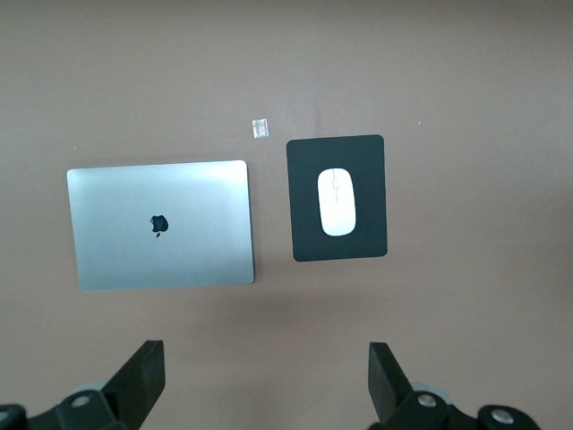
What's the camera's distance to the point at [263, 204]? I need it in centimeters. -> 59.3 centimeters
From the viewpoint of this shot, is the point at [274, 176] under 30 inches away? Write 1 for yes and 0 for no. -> 1
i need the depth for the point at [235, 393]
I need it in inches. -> 24.8 inches
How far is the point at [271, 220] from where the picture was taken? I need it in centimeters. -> 59.6 centimeters
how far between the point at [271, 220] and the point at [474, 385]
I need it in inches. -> 18.7 inches
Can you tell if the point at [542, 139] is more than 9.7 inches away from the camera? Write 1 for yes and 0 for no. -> 1
